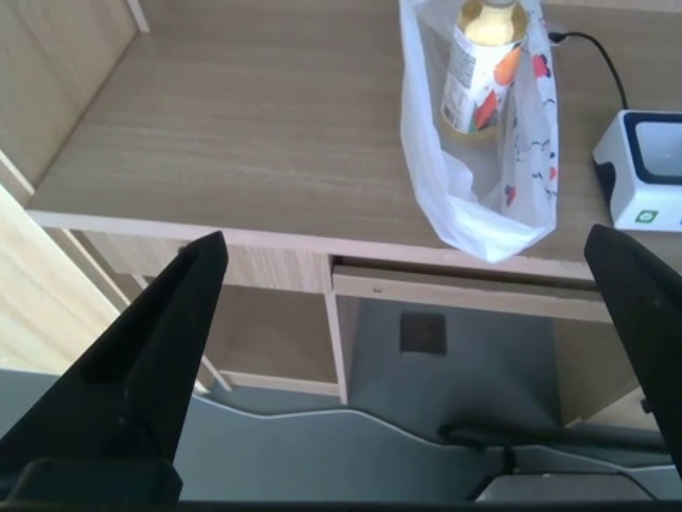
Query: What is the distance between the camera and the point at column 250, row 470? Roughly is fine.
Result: 101 cm
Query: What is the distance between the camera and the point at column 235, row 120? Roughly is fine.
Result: 57 cm
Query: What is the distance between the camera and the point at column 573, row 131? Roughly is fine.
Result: 55 cm
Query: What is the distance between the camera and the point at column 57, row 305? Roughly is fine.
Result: 74 cm
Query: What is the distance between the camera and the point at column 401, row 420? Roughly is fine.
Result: 106 cm
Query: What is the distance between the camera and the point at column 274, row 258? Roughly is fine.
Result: 54 cm
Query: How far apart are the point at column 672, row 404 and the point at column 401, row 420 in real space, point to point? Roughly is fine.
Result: 103 cm
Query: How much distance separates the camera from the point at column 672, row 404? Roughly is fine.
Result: 9 cm
